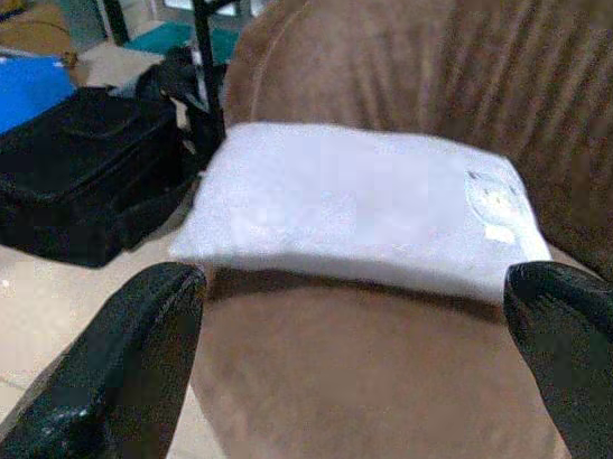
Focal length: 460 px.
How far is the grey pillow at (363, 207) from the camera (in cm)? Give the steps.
True size ≈ 38.4 cm
Endpoints: (200, 186), (539, 231)
Apparent size = √((539 - 200)² + (231 - 186)²) = 342 px
Depth = focal length × true size / apparent size = 460 × 38.4 / 342 = 51.6 cm
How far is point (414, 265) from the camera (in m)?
0.482
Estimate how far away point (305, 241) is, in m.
0.489
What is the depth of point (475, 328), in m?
0.528
